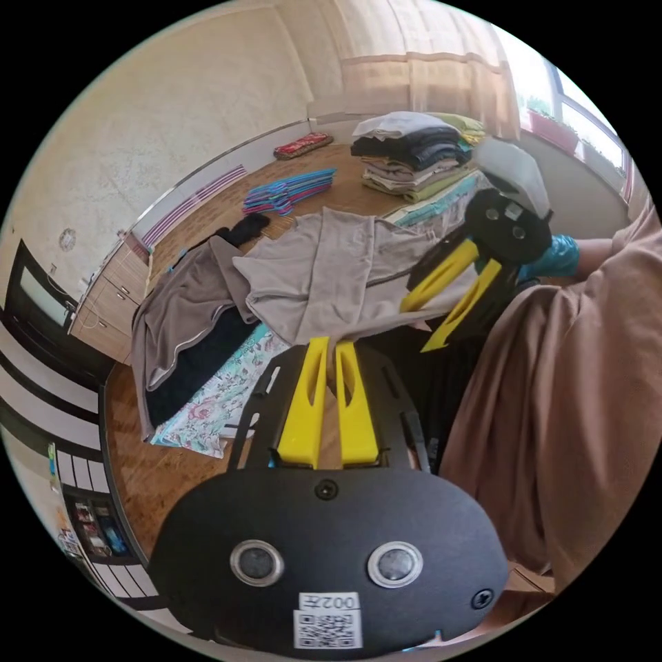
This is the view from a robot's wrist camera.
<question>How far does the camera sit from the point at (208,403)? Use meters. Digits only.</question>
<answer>0.547</answer>
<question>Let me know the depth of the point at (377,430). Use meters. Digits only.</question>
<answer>0.068</answer>
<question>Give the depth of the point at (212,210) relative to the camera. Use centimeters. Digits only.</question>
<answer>134.3</answer>
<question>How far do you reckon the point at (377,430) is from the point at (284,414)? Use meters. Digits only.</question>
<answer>0.037</answer>
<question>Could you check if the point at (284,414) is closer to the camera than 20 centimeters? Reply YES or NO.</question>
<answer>YES.</answer>
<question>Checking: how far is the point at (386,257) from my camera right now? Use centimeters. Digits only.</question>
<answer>50.7</answer>
